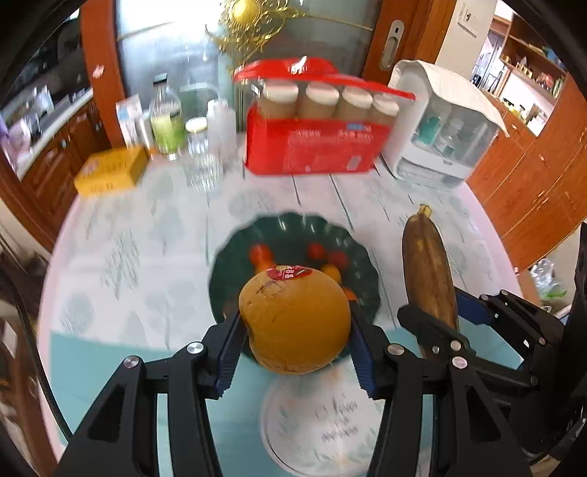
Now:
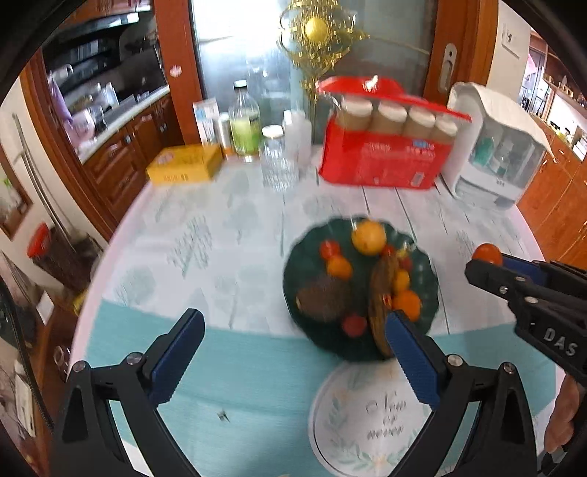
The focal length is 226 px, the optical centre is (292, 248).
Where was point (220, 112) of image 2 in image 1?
[143, 110]
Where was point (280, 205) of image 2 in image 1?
[204, 206]
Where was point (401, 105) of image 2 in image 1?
[333, 87]
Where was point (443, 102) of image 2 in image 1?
[384, 80]
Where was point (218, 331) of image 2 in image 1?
[157, 353]
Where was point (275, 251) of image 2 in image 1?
[200, 260]
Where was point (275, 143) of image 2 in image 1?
[199, 137]
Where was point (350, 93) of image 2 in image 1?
[273, 78]
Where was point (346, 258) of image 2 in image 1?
[276, 261]
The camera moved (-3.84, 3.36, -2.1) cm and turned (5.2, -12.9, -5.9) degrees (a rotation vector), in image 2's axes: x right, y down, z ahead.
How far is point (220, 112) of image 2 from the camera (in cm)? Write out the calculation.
Match in image 1: (143, 110)
Lens distortion: too large to triangulate
Depth ~ 52.1 cm
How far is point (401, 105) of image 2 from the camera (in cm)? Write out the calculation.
Match in image 1: (333, 87)
Lens distortion: too large to triangulate
Depth ~ 31.3 cm
